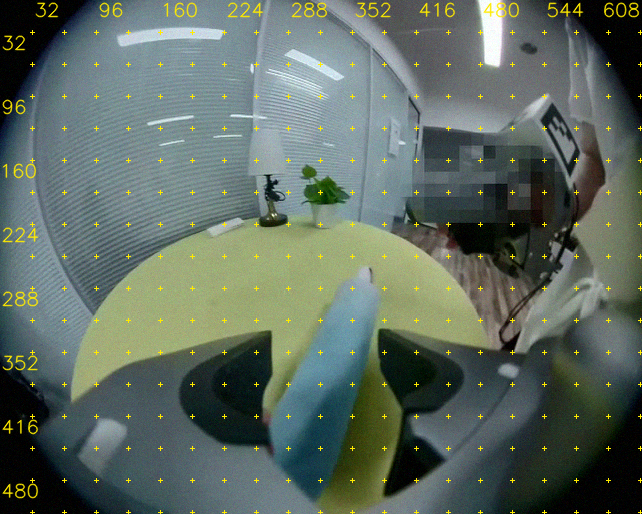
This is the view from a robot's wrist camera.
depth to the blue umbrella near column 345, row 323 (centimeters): 16.1
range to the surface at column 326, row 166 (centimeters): 102.5
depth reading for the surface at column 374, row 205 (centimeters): 179.4
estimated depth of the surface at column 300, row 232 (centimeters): 55.6
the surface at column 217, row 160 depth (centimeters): 55.1
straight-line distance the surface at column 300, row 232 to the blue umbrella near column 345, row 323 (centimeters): 44.3
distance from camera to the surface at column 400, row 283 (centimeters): 31.0
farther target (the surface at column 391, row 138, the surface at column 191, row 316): surface at column 391, row 138
